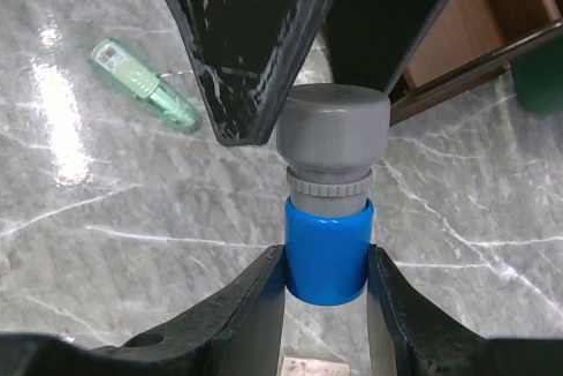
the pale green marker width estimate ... 0.9 inches
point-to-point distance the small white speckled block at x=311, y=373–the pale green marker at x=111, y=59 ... 10.9 inches
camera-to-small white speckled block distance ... 13.9 inches
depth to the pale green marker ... 12.7 inches
